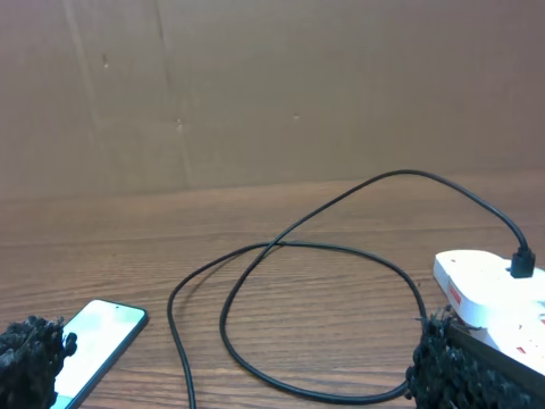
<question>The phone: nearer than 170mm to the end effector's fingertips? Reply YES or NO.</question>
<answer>NO.</answer>
